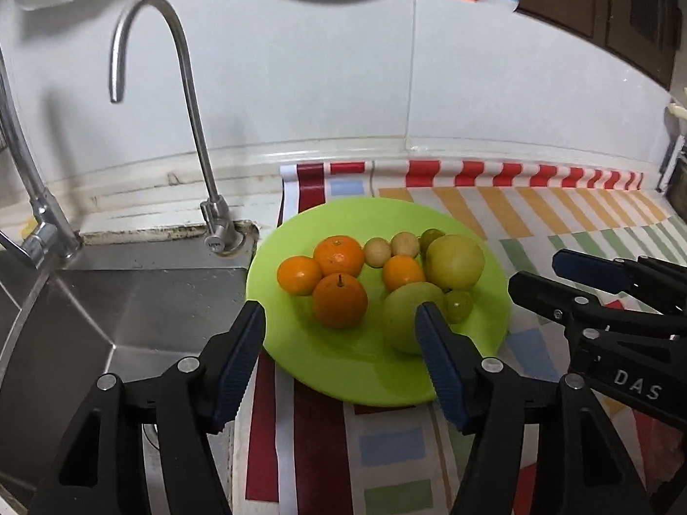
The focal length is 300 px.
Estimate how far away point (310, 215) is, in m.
0.301
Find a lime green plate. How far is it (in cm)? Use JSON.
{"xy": [350, 364], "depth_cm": 18.5}
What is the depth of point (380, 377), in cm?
17.6
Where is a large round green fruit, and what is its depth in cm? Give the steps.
Position in the image: (399, 309)
Endpoints: (389, 344), (432, 284)
Apparent span = √((432 - 389)² + (344 - 284)²) = 74 px
Actual span ≈ 4.8 cm
Depth = focal length · actual span / apparent span = 300 · 4.8 / 74 = 19.5 cm
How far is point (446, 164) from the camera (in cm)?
35.7
